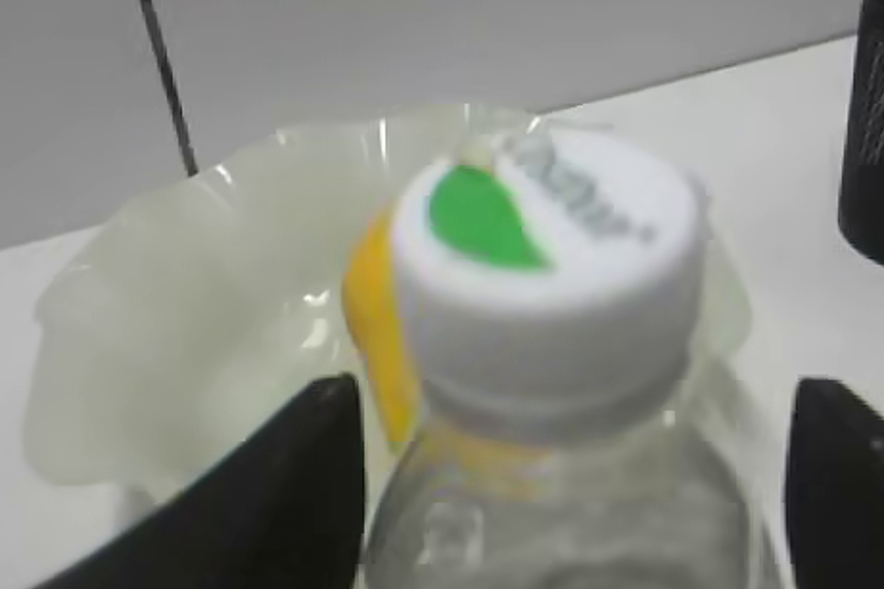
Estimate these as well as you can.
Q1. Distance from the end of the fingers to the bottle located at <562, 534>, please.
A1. 24 millimeters.

